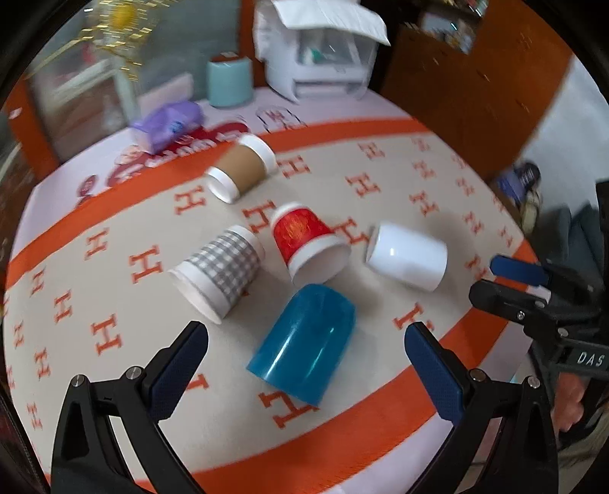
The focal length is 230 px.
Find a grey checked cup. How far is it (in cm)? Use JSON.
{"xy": [221, 274], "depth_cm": 19.8}
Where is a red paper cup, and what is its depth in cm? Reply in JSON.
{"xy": [308, 243], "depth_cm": 21.9}
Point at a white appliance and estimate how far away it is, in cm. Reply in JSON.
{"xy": [320, 57], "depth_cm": 39.2}
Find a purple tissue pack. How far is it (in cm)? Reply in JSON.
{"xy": [168, 125], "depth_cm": 34.1}
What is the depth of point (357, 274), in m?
0.280
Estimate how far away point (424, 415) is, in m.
0.200
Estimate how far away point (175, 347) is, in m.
0.084
